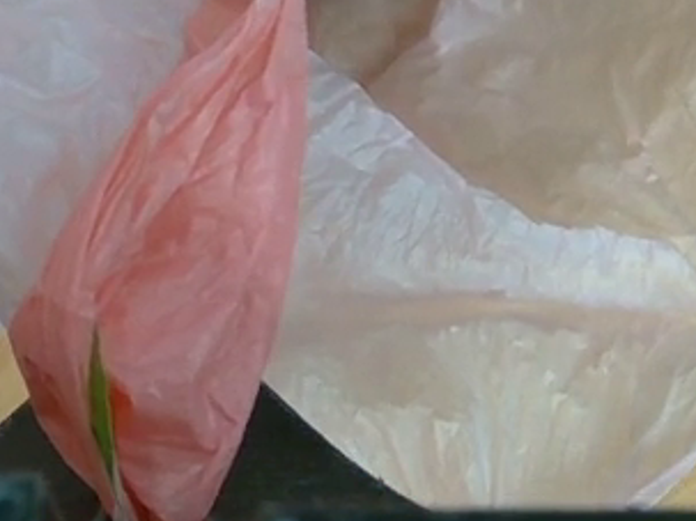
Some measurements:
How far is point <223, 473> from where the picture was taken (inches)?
That's 3.1in.
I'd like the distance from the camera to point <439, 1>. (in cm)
Approximately 26.4cm.
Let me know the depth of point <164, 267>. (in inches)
3.6in from the camera.
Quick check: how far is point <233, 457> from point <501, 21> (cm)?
I'd say 20.7cm.
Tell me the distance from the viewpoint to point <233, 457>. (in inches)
Looks like 3.2in.
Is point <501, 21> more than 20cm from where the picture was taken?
yep
